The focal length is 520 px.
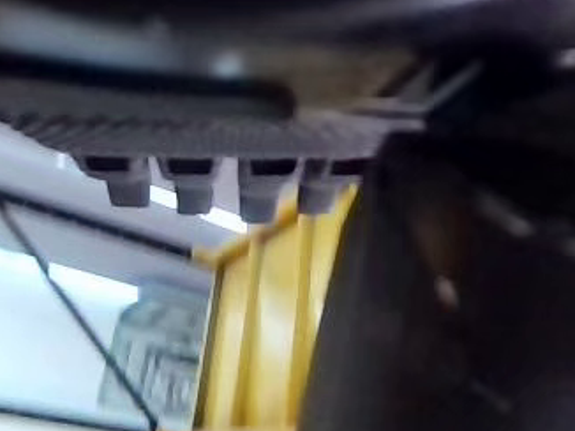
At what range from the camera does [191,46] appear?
0.164 ft

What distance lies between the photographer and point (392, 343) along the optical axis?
0.051 meters

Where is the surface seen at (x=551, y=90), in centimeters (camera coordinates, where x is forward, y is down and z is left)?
(5.3, -1.1, -2.4)

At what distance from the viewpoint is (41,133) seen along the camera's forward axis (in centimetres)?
6.9

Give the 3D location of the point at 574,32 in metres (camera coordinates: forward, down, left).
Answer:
(0.051, -0.016, -0.025)

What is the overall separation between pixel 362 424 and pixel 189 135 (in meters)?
0.041

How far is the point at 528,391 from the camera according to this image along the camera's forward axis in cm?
4.6

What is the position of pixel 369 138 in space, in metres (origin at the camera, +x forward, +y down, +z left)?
(0.069, -0.009, -0.010)

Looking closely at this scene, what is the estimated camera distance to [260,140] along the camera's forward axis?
71 mm

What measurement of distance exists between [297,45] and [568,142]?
26 mm

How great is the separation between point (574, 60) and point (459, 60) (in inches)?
0.41

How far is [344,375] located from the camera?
0.056 metres

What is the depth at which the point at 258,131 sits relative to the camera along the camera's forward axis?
6.7cm

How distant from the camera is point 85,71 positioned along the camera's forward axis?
0.052m

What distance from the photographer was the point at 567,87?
5.3cm

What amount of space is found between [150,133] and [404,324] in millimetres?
41
